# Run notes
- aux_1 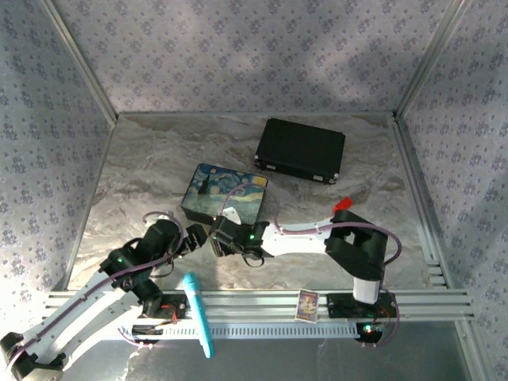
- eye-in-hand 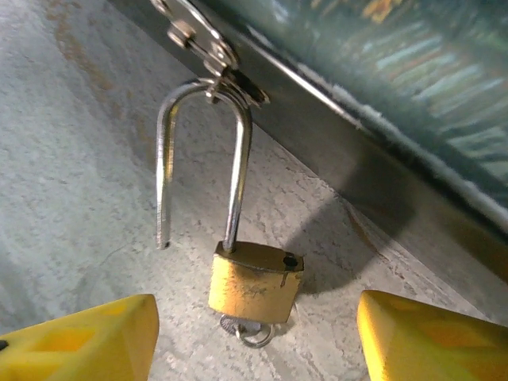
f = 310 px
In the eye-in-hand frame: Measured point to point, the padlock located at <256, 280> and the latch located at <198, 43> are 0.070 metres apart.
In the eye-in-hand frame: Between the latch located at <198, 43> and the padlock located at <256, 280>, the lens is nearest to the latch.
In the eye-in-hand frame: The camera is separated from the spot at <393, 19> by 0.040 metres.
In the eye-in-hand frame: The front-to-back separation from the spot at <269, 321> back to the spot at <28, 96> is 0.049 metres.
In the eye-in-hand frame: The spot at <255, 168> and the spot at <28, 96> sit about 0.125 metres from each other.
